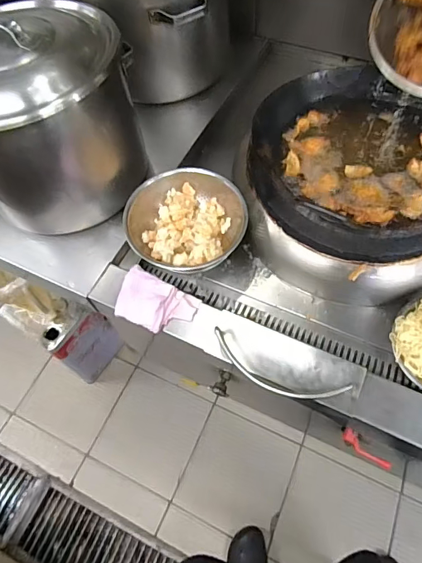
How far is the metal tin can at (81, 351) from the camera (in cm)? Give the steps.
Endpoints: (49, 327), (104, 370)
True span ≈ 21.9 cm
Span in the image = √((104 − 49)² + (370 − 327)²) = 70 px
Focal length ≈ 430 px
Distance = focal length × true span / span in the image = 430 × 21.9 / 70 = 134.5 cm
